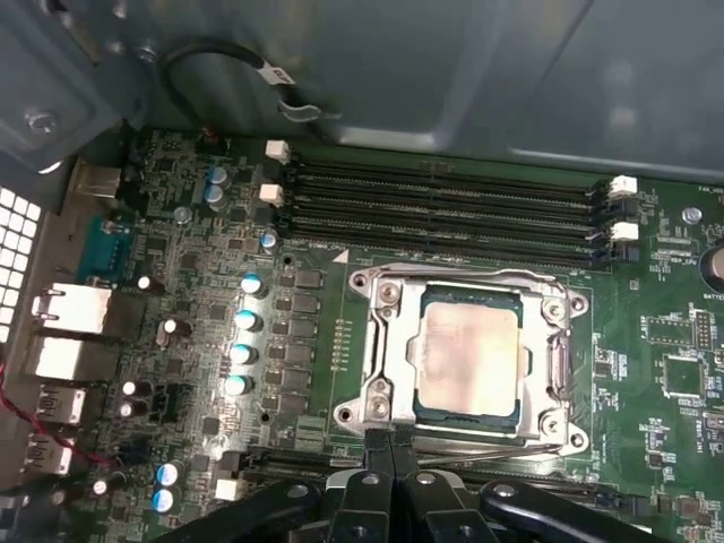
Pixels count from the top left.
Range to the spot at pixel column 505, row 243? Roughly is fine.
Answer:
About 196 mm
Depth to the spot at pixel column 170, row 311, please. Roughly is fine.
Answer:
About 190 mm
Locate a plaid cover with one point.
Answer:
No plaid cover in view
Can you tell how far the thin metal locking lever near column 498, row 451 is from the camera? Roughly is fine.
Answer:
About 177 mm
